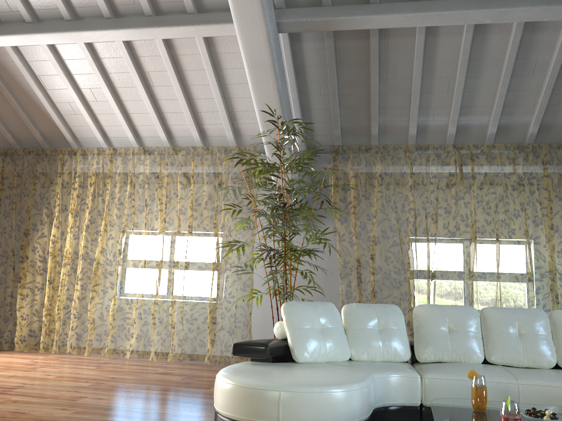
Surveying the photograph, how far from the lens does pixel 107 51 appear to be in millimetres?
5571

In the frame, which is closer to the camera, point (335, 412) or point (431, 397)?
point (335, 412)

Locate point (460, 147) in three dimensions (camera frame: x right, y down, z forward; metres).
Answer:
(3.97, -1.40, 11.56)

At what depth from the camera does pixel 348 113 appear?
5892 millimetres

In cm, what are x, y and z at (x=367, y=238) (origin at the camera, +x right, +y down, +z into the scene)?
(201, 65, 1224)

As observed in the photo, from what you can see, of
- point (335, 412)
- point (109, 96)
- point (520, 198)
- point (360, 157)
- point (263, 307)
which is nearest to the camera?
point (335, 412)

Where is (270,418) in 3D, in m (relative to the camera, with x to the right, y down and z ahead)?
(-0.05, 1.05, 2.66)

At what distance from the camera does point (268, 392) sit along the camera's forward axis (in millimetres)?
2691

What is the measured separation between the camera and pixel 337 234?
11.7 metres

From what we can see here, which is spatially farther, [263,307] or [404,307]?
[404,307]

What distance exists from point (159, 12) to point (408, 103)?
273cm

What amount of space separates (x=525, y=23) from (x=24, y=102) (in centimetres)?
558

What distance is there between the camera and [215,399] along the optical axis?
2941mm

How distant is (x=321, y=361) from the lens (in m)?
3.53

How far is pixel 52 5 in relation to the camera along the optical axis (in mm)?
5178

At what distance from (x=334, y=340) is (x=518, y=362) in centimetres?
128

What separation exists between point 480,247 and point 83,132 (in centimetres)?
823

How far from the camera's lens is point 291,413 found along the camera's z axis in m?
2.65

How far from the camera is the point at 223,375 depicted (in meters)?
2.93

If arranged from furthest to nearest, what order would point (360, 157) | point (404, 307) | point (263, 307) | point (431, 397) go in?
point (360, 157), point (404, 307), point (263, 307), point (431, 397)

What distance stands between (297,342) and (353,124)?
10.6ft

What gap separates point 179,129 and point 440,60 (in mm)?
3131

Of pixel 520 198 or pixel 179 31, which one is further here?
pixel 520 198
